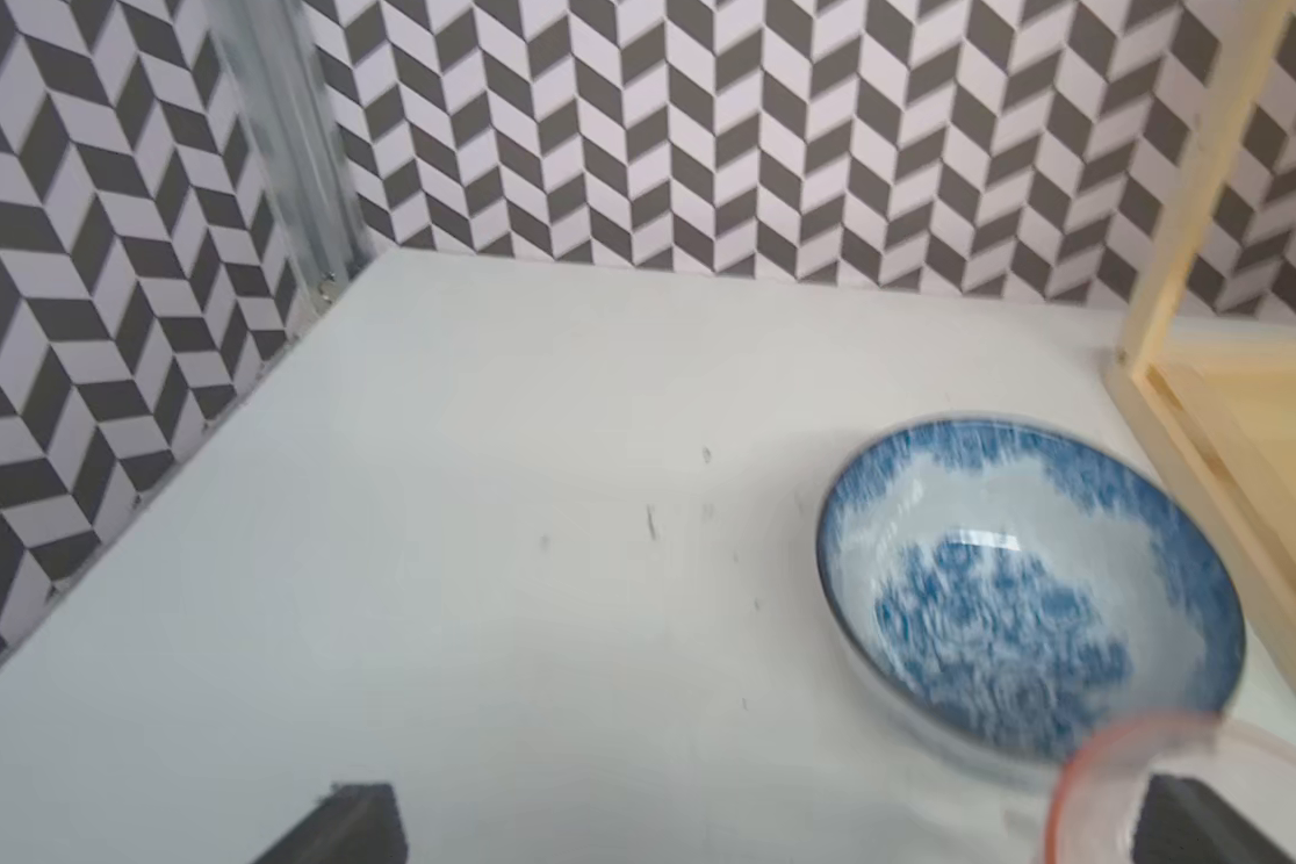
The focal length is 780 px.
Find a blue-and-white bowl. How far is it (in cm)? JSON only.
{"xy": [1031, 596], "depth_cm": 26.5}
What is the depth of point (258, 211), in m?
0.457
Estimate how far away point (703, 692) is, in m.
0.252
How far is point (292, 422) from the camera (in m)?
0.353
